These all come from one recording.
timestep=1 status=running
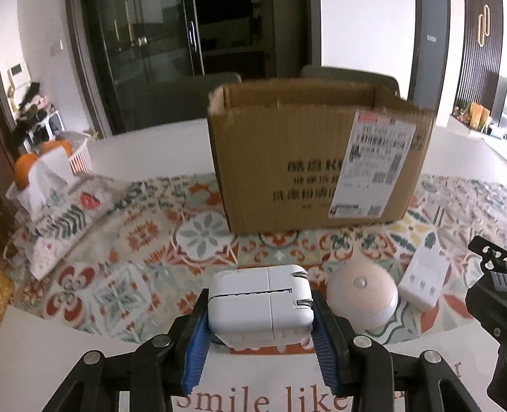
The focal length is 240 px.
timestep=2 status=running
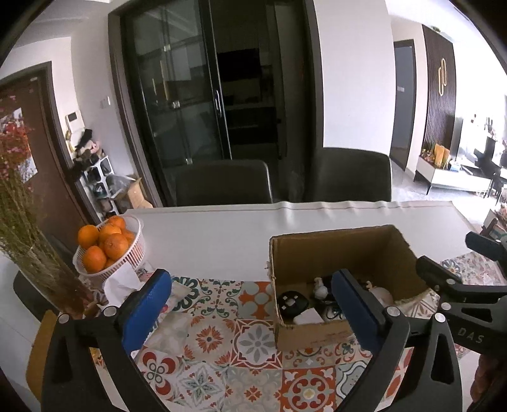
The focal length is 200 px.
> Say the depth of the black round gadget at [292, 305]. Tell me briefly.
32.3 cm from the camera.
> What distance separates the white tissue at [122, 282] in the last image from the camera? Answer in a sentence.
Its depth is about 29.1 cm.
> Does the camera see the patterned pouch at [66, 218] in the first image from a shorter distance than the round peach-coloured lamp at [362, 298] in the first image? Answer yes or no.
No
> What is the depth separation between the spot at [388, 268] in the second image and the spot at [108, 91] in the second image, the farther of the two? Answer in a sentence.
My estimate is 76.5 cm.
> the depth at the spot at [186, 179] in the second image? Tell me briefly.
71.4 cm, roughly.
